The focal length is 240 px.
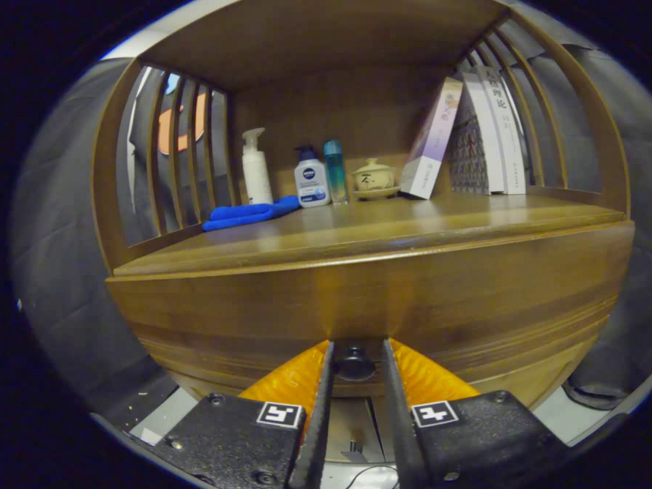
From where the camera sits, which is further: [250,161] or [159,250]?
[250,161]

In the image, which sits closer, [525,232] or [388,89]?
[525,232]

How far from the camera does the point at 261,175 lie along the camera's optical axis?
42.2 centimetres

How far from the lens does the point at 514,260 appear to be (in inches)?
3.96

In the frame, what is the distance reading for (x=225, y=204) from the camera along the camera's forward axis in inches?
18.41

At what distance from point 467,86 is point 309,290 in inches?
15.05

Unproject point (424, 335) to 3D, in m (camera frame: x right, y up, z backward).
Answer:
(0.058, -0.064, -0.124)

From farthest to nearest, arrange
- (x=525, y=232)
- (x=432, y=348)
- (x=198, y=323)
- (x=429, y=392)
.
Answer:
(x=198, y=323) > (x=432, y=348) > (x=525, y=232) > (x=429, y=392)

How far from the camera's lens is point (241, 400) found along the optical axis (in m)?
0.07

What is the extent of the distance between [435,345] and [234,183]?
20.50 inches

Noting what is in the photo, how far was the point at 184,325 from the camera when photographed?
0.15m

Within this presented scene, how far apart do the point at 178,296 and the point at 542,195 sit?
0.42 metres

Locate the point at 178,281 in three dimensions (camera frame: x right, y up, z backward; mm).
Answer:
(-109, -29, -143)

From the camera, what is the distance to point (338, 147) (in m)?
0.41

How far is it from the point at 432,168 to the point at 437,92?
0.16 metres

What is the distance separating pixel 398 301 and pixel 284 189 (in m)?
0.43

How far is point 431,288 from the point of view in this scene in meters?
0.12

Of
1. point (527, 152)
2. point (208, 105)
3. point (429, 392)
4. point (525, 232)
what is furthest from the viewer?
point (208, 105)

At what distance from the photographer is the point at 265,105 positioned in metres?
0.44

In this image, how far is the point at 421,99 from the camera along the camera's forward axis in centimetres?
37.4

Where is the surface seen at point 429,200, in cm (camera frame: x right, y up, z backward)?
(13.6, 6.7, -28.6)

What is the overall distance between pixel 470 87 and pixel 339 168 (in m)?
0.29

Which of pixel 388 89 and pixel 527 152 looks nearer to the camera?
pixel 527 152
